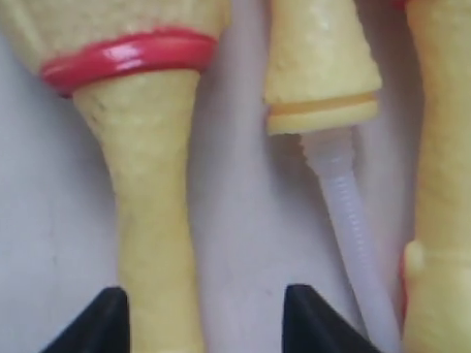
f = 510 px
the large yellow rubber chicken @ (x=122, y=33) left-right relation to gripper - left
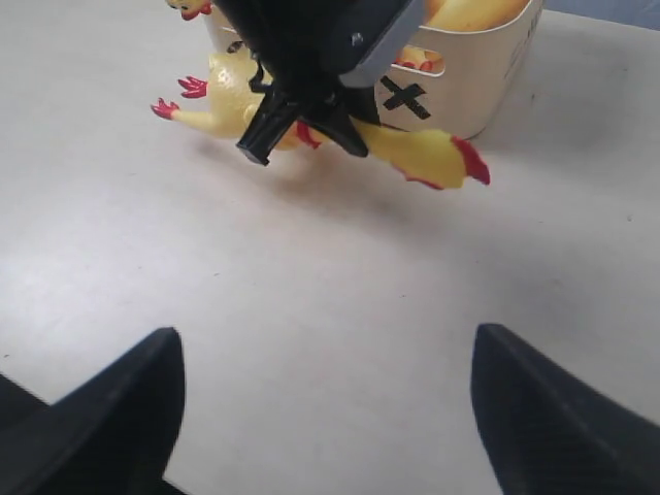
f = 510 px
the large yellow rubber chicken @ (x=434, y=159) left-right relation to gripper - right
